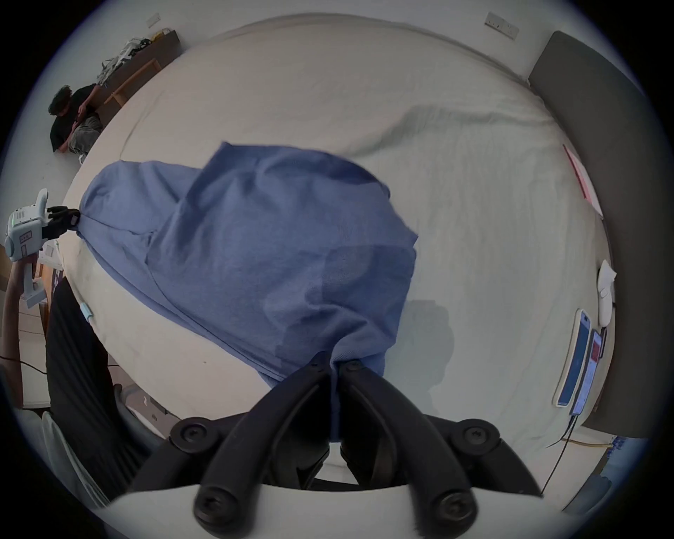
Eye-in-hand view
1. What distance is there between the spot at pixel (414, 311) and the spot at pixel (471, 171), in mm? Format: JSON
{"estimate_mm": 183}
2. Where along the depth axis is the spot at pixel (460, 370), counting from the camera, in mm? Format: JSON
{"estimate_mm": 141}
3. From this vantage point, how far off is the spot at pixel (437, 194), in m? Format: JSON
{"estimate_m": 0.176}
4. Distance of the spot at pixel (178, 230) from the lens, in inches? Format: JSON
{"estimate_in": 5.9}
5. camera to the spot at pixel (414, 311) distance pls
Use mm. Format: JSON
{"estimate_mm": 153}
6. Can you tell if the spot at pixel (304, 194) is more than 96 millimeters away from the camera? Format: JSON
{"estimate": true}
